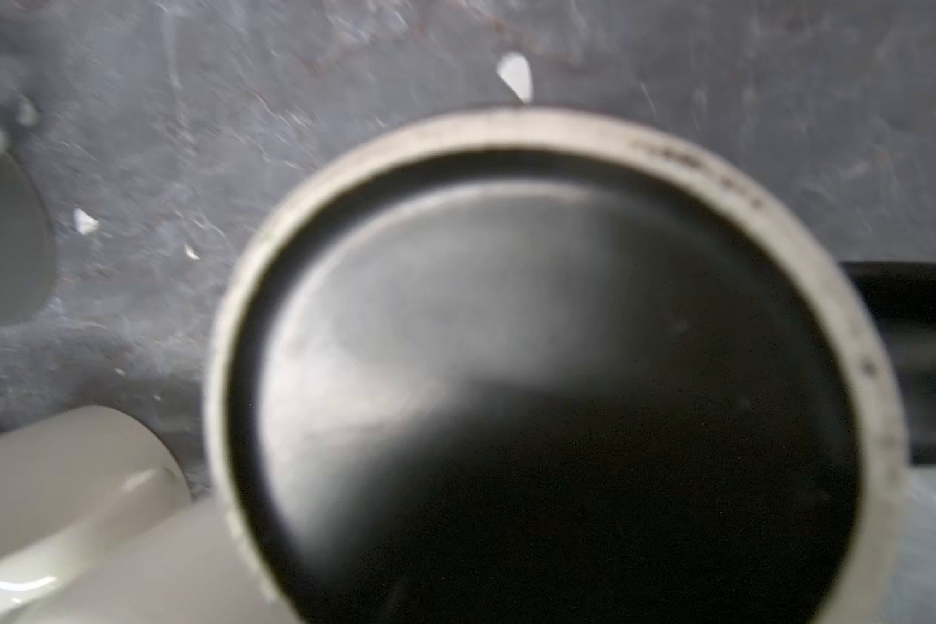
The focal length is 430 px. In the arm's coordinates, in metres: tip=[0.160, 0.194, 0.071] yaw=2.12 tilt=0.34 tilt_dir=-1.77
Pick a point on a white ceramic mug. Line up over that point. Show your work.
White ceramic mug: pixel (14, 513)
Where the gripper would land: (541, 442)
Gap right in the picture ≈ -0.171 m
Gap up in the picture ≈ -0.019 m
Picture right, in the arm's axes = (cos(yaw), sin(yaw)) = (cos(2.12), sin(2.12)) = (-0.522, 0.853)
Picture up, in the arm's axes = (-sin(yaw), cos(yaw)) = (-0.853, -0.522)
Move = gap right * picture right + gap up * picture up = -0.171 * (-0.522, 0.853) + (-0.019) * (-0.853, -0.522) = (0.105, -0.136) m
Goal = tip + move = (0.160, 0.194) + (0.105, -0.136) = (0.265, 0.058) m
Distance to move = sqrt(0.105^2 + (-0.136)^2) = 0.172 m
Lined up already (within 0.02 m)? 0.172 >= 0.02, so no
